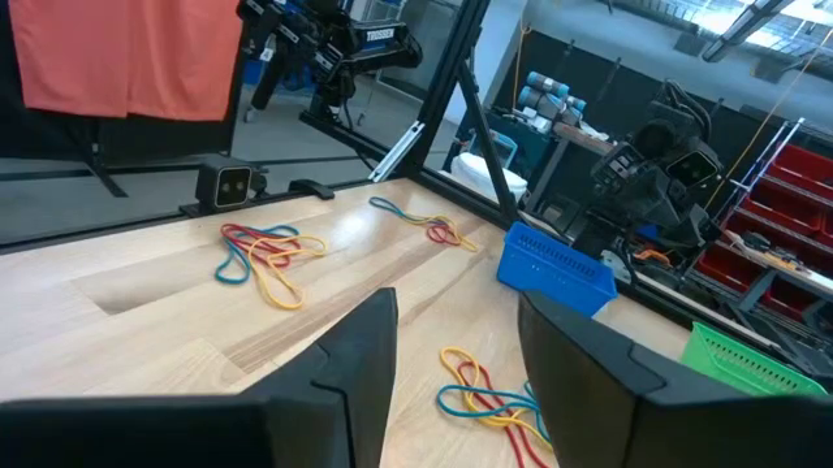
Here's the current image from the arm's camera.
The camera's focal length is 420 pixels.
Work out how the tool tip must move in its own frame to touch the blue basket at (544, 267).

Right: 6 inches; down: 6 inches; forward: 15 inches

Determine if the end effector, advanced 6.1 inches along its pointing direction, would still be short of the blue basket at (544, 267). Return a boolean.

True

